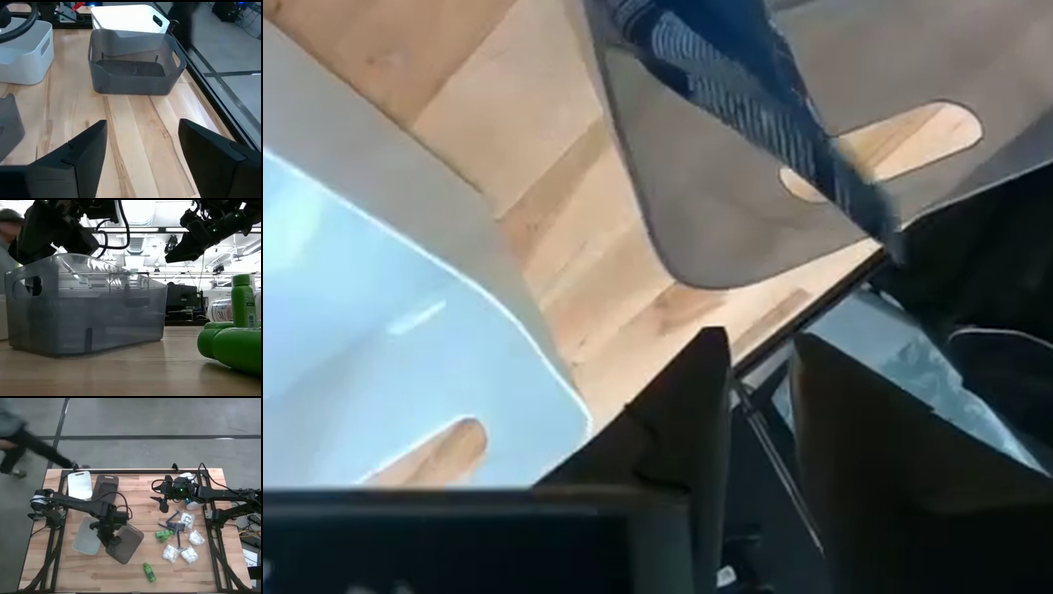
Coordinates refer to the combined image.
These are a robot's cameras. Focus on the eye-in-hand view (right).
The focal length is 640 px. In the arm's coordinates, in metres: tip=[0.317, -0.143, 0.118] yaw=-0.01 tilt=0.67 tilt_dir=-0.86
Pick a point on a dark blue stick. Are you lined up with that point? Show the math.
Dark blue stick: at (717, 54)
Spot straight below the gripper: (555, 54)
Gap right in the picture ≈ 0.014 m
Gap up in the picture ≈ 0.032 m
Picture right, in the arm's axes = (cos(yaw), sin(yaw)) = (cos(-0.01), sin(-0.01)) = (1.000, -0.010)
Picture up, in the arm's axes = (-sin(yaw), cos(yaw)) = (0.010, 1.000)
Move = gap right × picture right + gap up × picture up = 0.014 × (1.000, -0.010) + 0.032 × (0.010, 1.000) = (0.014, 0.032) m
Goal = tip + move = (0.317, -0.143) + (0.014, 0.032) = (0.331, -0.111) m
Length of the move = √(0.014² + 0.032²) = 0.035 m
Lined up (within 0.02 m)? 0.035 ≥ 0.02, so no
